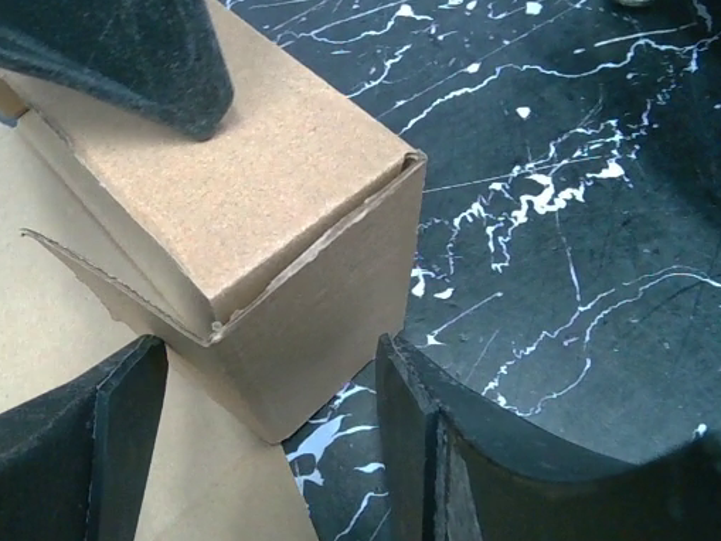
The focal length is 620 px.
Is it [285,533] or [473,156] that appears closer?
[285,533]

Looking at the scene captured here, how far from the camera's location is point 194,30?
0.335ft

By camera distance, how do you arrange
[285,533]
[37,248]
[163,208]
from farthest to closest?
1. [37,248]
2. [285,533]
3. [163,208]

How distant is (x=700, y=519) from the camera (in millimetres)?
39

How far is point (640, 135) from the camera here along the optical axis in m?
0.220

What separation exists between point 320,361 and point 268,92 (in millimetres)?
69

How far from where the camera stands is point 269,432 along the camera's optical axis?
0.172m

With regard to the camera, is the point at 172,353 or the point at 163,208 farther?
the point at 172,353

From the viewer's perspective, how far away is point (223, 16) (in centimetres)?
13.7

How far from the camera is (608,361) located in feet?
0.628

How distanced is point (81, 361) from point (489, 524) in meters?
0.176

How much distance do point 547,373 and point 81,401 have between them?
0.141m

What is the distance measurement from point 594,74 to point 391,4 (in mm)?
83

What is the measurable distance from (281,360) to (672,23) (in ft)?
0.651

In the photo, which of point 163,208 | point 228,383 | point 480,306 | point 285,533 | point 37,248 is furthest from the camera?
point 37,248

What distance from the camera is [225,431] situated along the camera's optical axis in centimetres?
19.1

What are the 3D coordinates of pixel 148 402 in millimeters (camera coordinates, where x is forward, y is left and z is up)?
(126, 45, -28)

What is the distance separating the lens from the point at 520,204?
0.701ft

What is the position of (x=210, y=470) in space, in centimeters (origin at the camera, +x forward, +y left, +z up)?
(18.6, 4.7, -6.2)

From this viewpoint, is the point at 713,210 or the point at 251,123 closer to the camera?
the point at 251,123

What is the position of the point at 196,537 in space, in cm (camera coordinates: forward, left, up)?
(17.9, 4.9, -8.0)

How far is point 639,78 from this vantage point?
0.751ft

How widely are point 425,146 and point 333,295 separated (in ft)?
0.354
